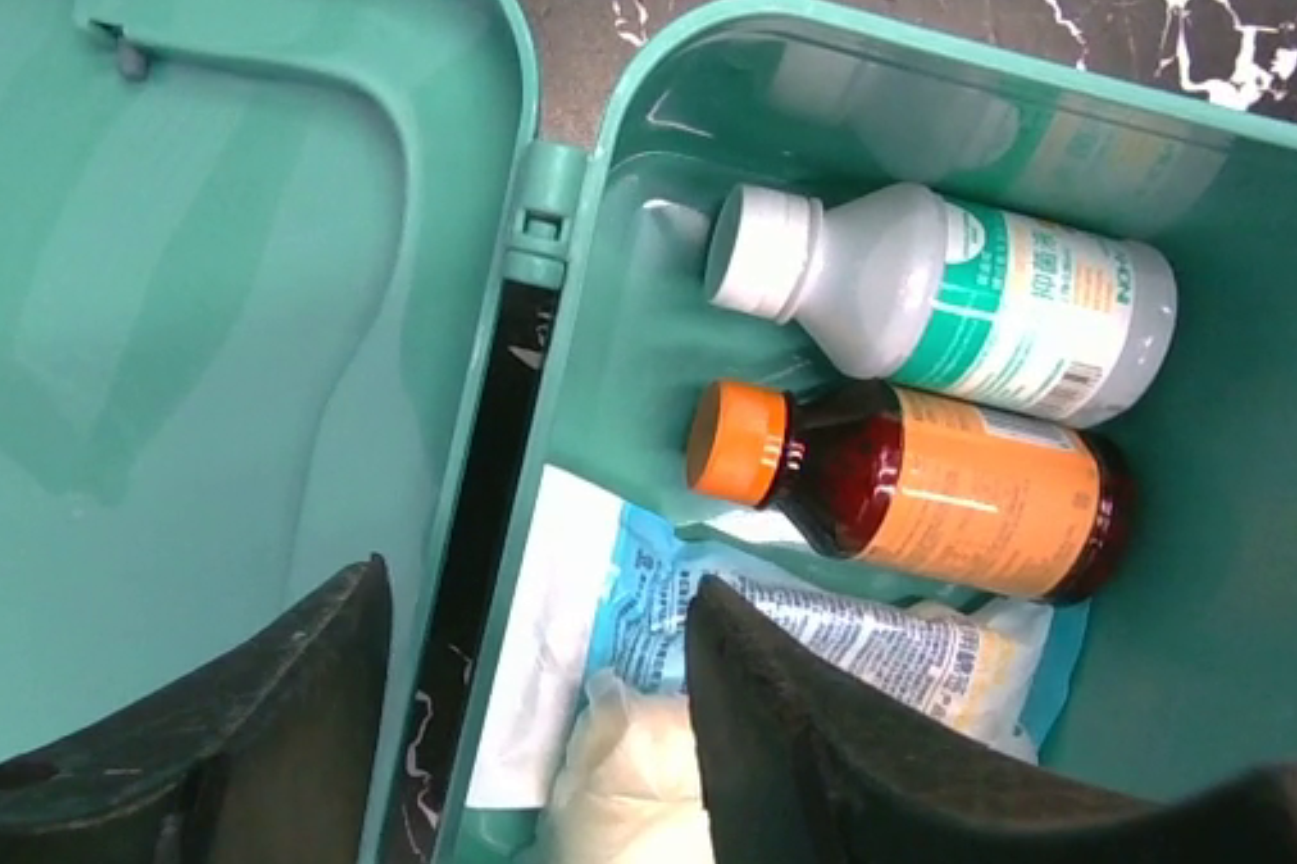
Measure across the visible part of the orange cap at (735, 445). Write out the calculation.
Actual size ≈ 2.7 cm
Edge pixels: (725, 498), (747, 385)
Size in the image = √((747 − 725)² + (498 − 385)²) = 115 px
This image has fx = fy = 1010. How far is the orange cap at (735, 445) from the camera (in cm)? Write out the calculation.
Distance = focal length × actual size ÷ size in the image = 1010 × 2.7 ÷ 115 = 23.7 cm
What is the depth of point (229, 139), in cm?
16.8
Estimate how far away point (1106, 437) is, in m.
0.241
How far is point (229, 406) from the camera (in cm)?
18.1
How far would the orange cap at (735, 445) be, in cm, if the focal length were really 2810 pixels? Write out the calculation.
Distance = focal length × actual size ÷ size in the image = 2810 × 2.7 ÷ 115 = 66.0 cm
